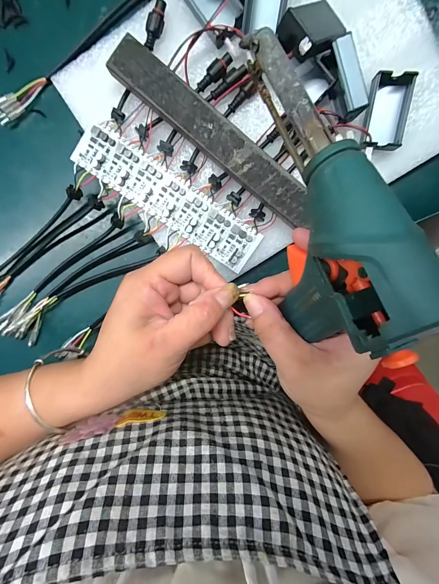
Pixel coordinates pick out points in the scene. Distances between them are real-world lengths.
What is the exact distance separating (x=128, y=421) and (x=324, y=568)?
0.144m

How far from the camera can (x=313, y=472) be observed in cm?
19.5

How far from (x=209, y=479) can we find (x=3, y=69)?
0.369 m

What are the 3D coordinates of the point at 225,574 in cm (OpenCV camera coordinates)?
(0.3, 14.8, 14.9)

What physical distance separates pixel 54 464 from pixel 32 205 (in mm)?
226

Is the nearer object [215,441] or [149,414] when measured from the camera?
[215,441]

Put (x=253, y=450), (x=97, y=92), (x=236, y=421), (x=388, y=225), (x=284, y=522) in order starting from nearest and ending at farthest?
(x=388, y=225) < (x=284, y=522) < (x=253, y=450) < (x=236, y=421) < (x=97, y=92)

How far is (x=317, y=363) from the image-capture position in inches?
6.89

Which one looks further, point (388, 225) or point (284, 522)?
point (284, 522)

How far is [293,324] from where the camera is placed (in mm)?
181

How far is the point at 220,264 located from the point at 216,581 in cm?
20.6

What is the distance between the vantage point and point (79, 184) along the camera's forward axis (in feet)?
0.801

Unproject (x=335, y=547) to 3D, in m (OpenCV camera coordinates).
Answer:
(0.066, 0.145, 0.162)

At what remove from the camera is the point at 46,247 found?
27.2 centimetres

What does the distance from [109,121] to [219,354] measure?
0.249 m

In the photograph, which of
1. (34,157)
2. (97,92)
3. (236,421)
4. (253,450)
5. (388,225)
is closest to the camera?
(388,225)

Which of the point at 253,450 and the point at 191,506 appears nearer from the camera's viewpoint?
the point at 191,506

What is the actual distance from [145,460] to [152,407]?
54 mm

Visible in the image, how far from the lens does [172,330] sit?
0.558 feet

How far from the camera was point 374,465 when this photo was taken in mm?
249

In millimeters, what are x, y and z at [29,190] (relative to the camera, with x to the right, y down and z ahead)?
(-180, -97, 270)

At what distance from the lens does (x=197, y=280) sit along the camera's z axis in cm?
18.9

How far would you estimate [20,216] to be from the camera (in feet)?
0.892
